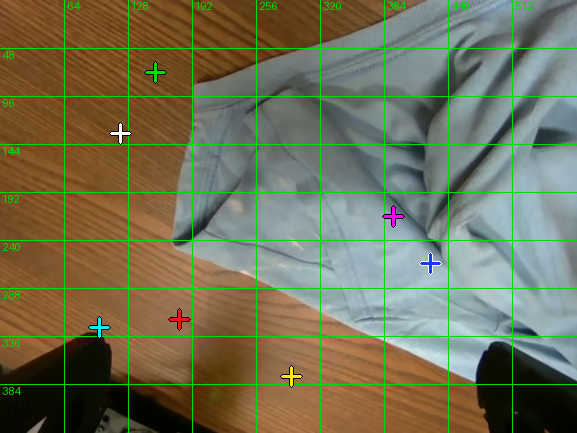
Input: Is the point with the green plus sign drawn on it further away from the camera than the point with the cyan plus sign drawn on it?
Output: no
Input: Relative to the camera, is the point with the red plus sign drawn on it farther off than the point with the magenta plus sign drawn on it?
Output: yes
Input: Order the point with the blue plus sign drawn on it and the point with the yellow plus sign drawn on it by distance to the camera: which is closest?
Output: the point with the blue plus sign drawn on it
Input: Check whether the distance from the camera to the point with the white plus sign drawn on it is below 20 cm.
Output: no
